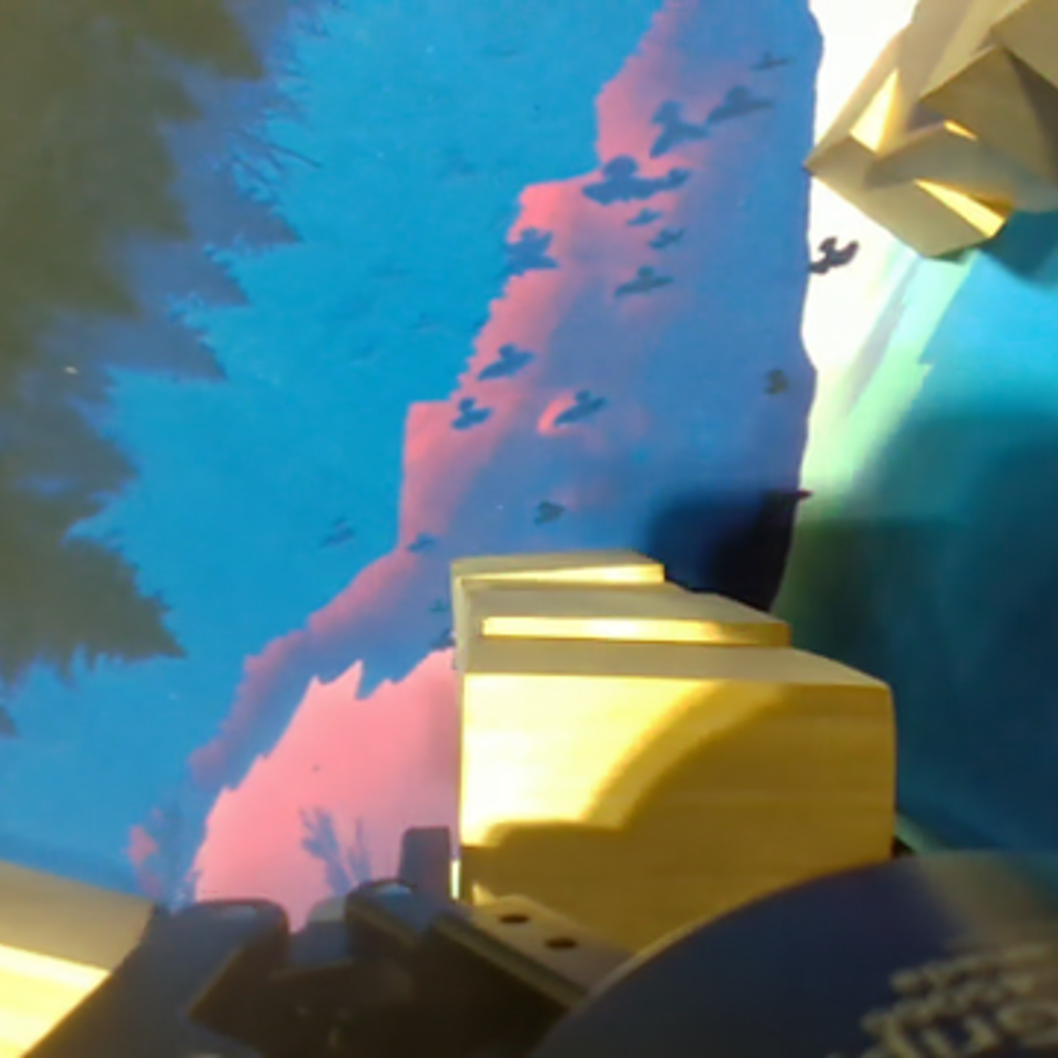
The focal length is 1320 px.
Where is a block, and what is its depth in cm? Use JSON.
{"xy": [677, 774], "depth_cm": 18.3}
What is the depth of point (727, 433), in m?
0.423
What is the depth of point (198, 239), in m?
0.413
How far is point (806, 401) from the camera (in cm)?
42.3
